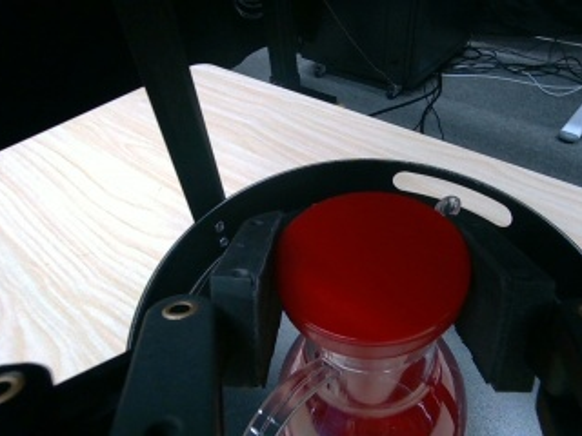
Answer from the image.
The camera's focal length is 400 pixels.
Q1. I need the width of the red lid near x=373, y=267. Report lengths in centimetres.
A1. 3.9

